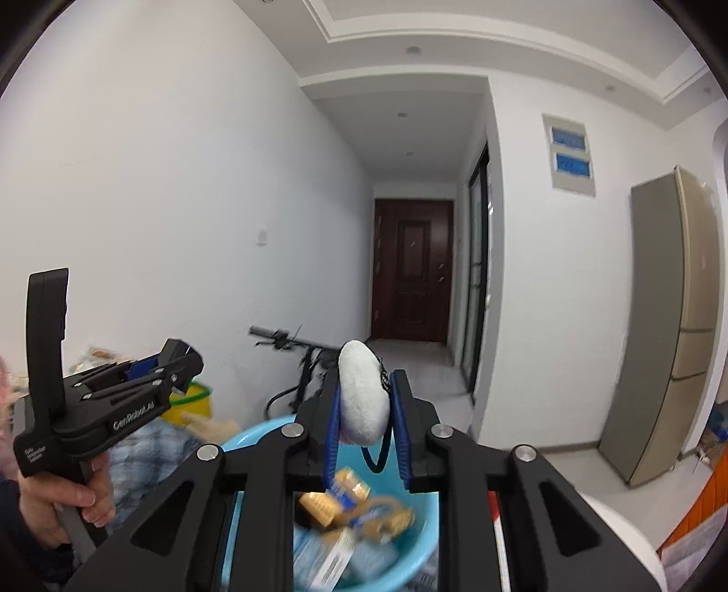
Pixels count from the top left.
Camera distance of the white fluffy pouch near (364,397) in m? Round it.
0.1
Pixel (221,284) is how far from the camera in m? Round it.
1.1
whether pixel (378,212) is farther from the viewer than pixel (469,172)
Yes.
Is the distance from the camera to pixel (434,180) greater than the distance to pixel (245,237)?
Yes.
Please identify which of pixel (524,152) and pixel (340,188) is nearest the camera.
pixel (524,152)
How far apart, point to point, are the white fluffy pouch near (364,397) and pixel (245,237) in m? Round it.
1.3
Let me check the distance from pixel (221,284) to pixel (378,212). [m] Round it.
3.4
